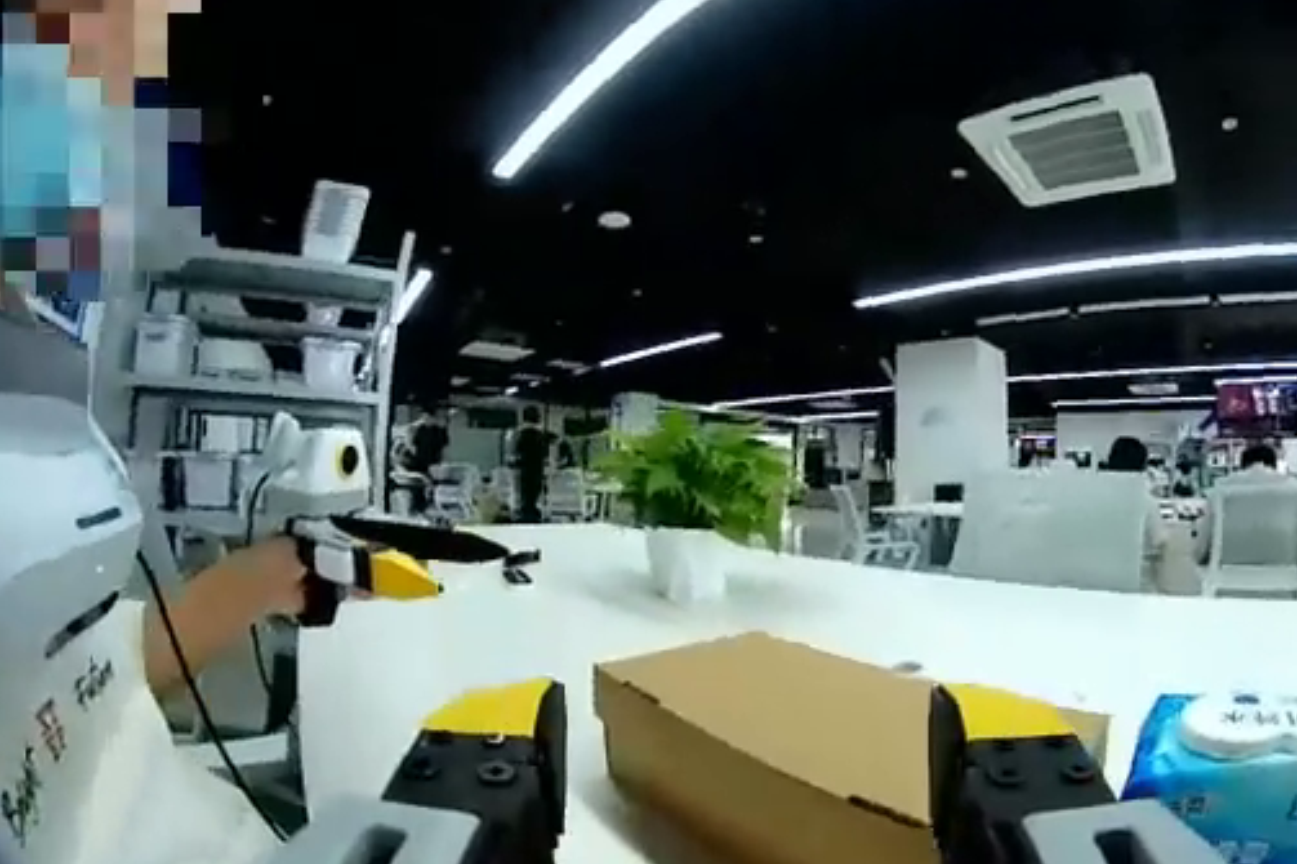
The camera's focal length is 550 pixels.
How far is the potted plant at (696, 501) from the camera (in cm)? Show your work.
Real size ≈ 26.9 cm
Edges: (642, 526), (785, 461)
Size in the image = sqrt((785 - 642)^2 + (526 - 461)^2) = 157 px
Depth = focal length * real size / size in the image = 550 * 26.9 / 157 = 94.2 cm
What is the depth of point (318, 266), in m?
1.68
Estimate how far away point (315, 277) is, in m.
1.75
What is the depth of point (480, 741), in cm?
7.6
